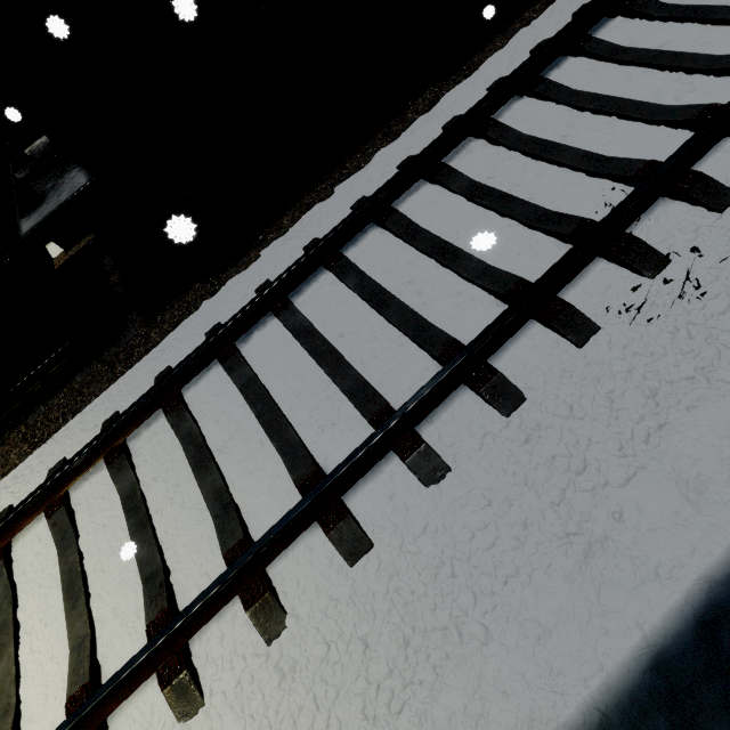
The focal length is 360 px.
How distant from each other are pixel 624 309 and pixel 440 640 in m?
2.62

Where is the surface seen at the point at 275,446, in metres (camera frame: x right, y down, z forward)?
(-0.78, 0.71, 3.19)

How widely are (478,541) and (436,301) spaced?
199cm

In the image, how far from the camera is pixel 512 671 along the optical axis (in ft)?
6.93

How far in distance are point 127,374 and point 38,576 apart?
224 centimetres

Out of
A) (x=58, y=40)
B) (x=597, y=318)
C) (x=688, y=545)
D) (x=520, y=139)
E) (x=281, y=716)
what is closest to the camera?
(x=688, y=545)

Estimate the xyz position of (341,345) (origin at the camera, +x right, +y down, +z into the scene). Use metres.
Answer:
(-0.22, -0.19, 3.51)

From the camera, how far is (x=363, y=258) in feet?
12.9

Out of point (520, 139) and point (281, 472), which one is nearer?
point (281, 472)

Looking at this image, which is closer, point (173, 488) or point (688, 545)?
point (688, 545)

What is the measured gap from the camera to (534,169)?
3717mm

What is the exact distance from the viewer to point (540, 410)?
8.62 feet

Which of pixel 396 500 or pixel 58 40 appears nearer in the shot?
pixel 396 500

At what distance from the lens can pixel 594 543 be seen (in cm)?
225

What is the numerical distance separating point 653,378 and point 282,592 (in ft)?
9.83

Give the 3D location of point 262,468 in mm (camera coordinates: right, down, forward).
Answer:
(-897, 907, 3207)

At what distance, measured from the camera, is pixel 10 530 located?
12.1 feet

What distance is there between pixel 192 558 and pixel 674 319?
4.12 m

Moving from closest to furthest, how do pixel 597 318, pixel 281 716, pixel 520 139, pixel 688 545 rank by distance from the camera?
pixel 688 545 → pixel 281 716 → pixel 597 318 → pixel 520 139

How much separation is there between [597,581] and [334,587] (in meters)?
1.65

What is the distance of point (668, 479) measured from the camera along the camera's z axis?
228 cm

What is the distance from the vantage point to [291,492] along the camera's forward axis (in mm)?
2965

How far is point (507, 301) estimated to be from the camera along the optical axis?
3043mm
